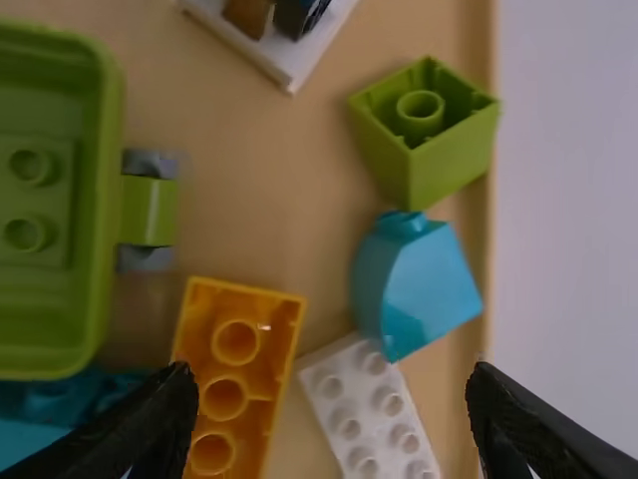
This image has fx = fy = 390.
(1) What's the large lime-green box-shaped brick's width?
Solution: 1.7 in
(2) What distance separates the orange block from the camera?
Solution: 4.3 in
